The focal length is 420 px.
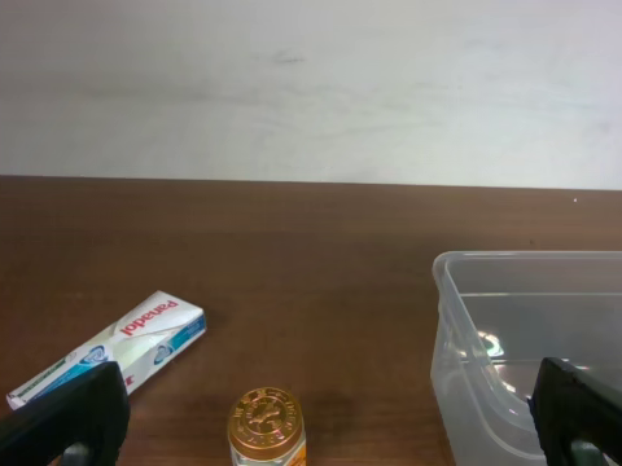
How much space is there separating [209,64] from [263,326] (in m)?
0.385

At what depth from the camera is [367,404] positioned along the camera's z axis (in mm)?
293

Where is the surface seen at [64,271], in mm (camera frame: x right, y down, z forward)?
(-247, 38, 434)

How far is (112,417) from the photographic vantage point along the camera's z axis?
0.091 m

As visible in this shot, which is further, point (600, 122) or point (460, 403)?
point (600, 122)

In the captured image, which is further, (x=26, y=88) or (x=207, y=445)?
(x=26, y=88)

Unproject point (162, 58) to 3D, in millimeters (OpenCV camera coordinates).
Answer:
(-198, -233, 572)

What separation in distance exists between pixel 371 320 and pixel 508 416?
0.190m

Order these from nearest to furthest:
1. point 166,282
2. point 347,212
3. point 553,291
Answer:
point 553,291, point 166,282, point 347,212

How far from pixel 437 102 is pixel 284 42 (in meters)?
0.226

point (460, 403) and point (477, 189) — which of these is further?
point (477, 189)

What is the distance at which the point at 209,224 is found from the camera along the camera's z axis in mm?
525

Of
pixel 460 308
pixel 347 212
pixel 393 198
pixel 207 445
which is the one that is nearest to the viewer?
pixel 460 308

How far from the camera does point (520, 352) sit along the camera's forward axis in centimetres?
31.9

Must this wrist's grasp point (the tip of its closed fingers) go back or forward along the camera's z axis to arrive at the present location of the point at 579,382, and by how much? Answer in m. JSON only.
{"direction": "back", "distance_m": 0.019}

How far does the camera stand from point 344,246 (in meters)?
0.481

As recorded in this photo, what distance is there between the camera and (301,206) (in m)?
0.574

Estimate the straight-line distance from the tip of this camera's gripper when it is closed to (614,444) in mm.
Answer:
54

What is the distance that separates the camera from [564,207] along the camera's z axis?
58.2 cm

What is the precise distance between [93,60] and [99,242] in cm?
26.4

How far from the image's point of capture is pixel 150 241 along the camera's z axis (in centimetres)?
48.8

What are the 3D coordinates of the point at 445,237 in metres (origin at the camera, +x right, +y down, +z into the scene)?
(0.163, 0.006, 0.502)

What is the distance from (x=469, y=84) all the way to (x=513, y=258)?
0.380 meters

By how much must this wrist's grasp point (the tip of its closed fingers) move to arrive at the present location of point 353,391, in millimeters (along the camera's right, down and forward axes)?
(26, 81, 207)

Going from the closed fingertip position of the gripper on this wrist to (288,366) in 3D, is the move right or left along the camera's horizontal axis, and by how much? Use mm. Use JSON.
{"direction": "left", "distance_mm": 22}

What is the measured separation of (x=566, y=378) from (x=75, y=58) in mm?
667

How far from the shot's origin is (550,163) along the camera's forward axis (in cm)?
62.3
